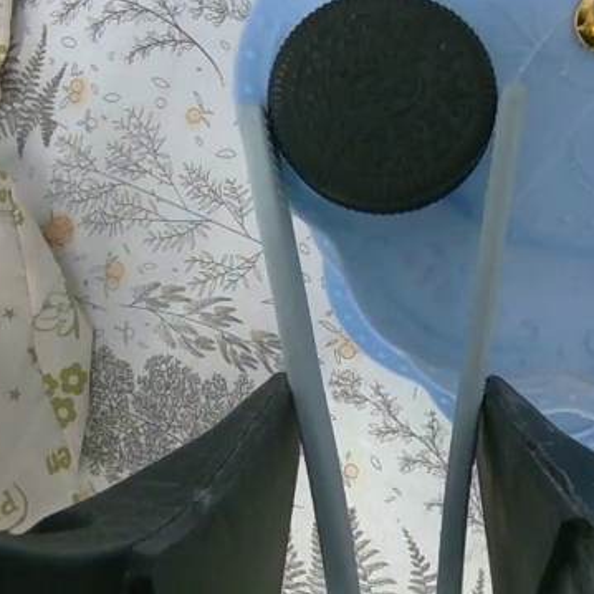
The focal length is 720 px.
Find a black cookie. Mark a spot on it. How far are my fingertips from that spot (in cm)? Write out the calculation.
Where the fingertips would meet: at (386, 386), depth ≈ 14.9 cm
Black cookie: at (381, 91), depth ≈ 12.9 cm
Ahead = object depth - fingertip depth = 12.9 - 14.9 = -2.0 cm
Right of the fingertips ≈ -0.1 cm
Down from the fingertips ≈ -5.5 cm
Total distance = √(ahead² + right² + down²) = √((-2.0)² + (-0.1)² + (-5.5)²) = 5.9 cm
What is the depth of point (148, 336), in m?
0.40
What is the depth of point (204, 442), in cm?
10.2
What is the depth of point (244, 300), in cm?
38.6
